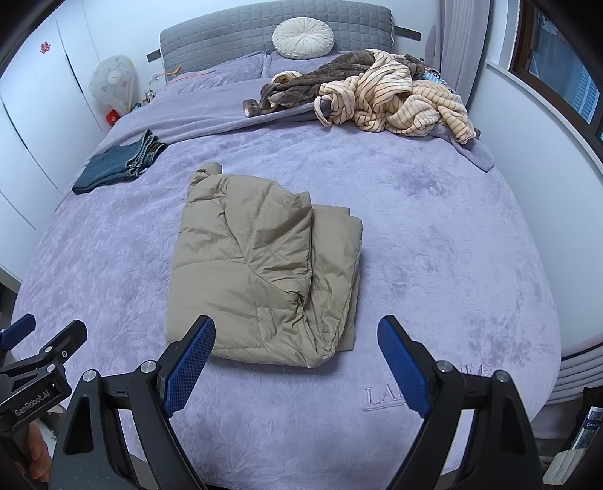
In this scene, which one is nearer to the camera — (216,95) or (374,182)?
(374,182)

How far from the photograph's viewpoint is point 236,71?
3.281 feet

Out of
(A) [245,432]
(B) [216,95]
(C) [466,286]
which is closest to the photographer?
(A) [245,432]

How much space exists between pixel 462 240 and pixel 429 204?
113 mm

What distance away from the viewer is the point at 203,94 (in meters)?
0.85

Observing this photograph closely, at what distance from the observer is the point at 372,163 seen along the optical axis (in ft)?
1.76

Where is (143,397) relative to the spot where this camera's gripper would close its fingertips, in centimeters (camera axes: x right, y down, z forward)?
(-5.3, 1.1, -7.3)

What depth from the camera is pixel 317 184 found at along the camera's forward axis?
1.671 ft

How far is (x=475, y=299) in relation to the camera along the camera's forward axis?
0.34m

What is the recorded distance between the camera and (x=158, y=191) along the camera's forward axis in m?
0.54

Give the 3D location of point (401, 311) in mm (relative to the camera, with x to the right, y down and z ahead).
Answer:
(174, 87, 352)

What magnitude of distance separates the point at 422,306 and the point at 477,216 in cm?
30.0

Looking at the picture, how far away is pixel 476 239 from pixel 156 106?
1437 millimetres

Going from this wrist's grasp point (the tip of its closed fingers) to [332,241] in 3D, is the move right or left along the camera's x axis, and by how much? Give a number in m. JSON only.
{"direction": "right", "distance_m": 0.050}

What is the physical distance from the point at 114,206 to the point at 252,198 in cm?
51.4

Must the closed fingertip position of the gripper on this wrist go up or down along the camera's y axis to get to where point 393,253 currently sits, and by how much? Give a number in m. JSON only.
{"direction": "up", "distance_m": 0.045}

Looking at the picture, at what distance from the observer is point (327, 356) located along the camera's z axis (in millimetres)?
256

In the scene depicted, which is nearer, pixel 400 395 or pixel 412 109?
pixel 400 395

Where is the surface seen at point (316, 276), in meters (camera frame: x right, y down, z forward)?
(0.029, 0.026, 0.327)

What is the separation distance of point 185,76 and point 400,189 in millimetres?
1563

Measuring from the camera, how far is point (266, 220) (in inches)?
12.36

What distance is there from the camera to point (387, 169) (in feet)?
1.71

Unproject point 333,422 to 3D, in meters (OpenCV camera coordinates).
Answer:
(0.053, 0.231, 0.267)

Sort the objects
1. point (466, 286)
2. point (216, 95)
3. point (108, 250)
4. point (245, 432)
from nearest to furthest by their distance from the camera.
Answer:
1. point (245, 432)
2. point (466, 286)
3. point (108, 250)
4. point (216, 95)

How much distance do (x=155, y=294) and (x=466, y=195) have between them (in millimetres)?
756

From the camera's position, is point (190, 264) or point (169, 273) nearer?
point (190, 264)

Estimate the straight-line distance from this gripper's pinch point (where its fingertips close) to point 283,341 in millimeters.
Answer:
162
